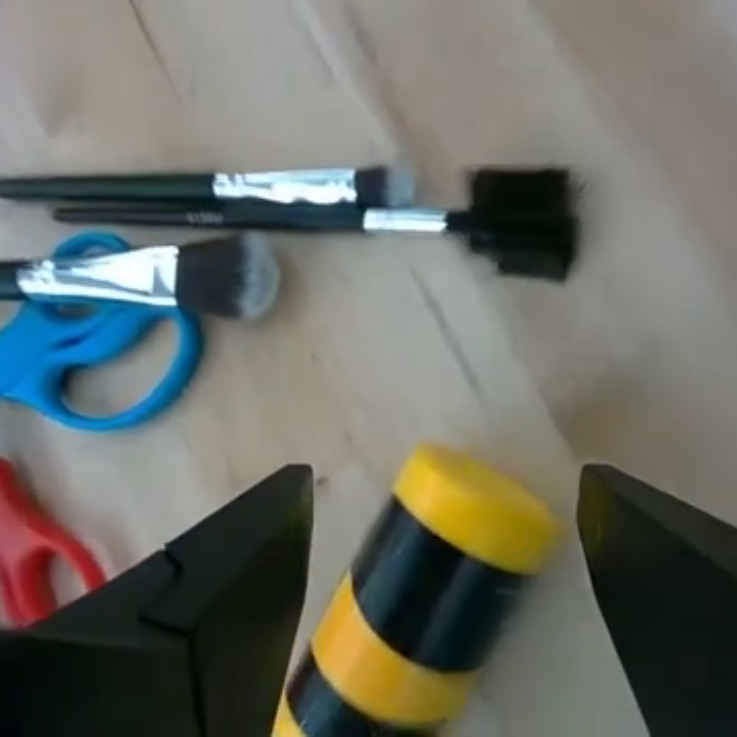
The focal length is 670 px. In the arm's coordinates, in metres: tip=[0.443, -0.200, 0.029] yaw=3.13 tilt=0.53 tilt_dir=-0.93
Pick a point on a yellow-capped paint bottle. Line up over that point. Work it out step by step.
Yellow-capped paint bottle: pixel (424, 594)
Going straight down, the gripper lands at: (473, 480)
Gap right in the image: about -0.009 m
Gap up in the image: about -0.021 m
Image right, in the arm's axes = (cos(yaw), sin(yaw)) = (cos(3.13), sin(3.13)) = (-1.000, 0.012)
Image up, in the arm's axes = (-sin(yaw), cos(yaw)) = (-0.012, -1.000)
Move = gap right * image right + gap up * image up = -0.009 * (-1.000, 0.012) + (-0.021) * (-0.012, -1.000) = (0.009, 0.021) m
Target = tip + move = (0.443, -0.200) + (0.009, 0.021) = (0.452, -0.179) m
Length of the move = sqrt(0.009^2 + 0.021^2) = 0.023 m
Lined up before the move (within 0.02 m)? 0.023 >= 0.02, so no
